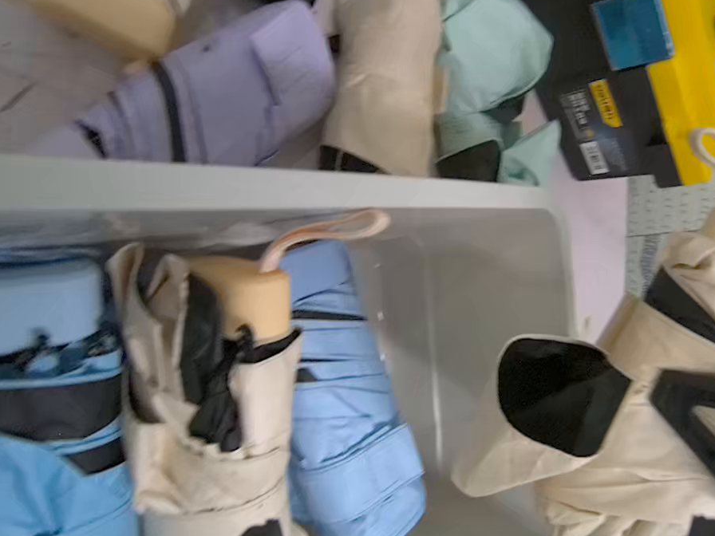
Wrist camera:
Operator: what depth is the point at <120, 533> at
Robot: 23.1cm
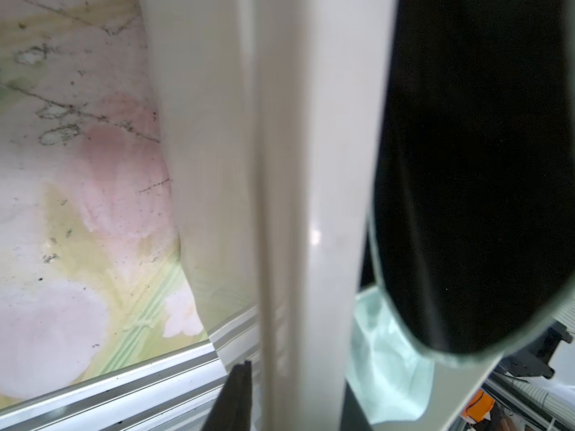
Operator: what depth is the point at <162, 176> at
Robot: 17.2cm
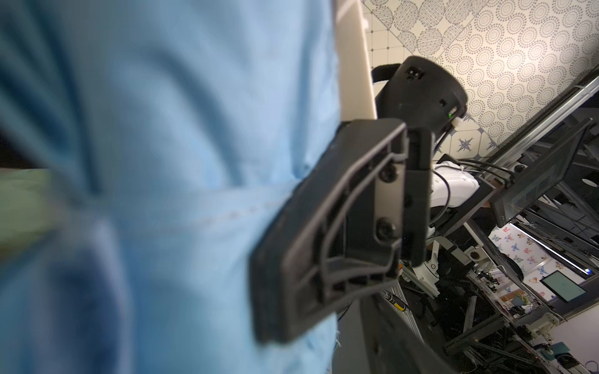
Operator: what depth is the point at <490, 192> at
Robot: 36.7cm
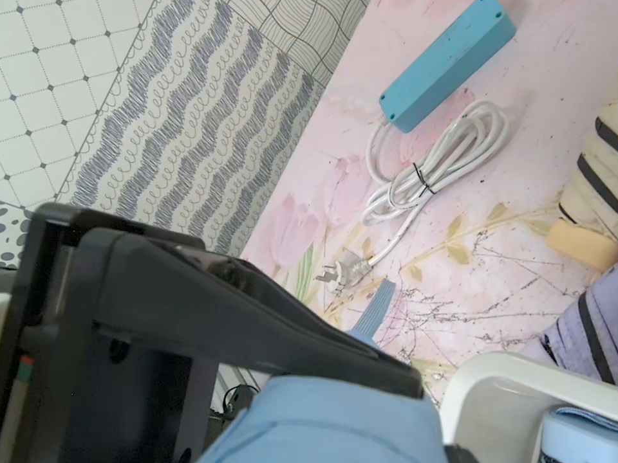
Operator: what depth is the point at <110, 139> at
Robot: 59.8cm
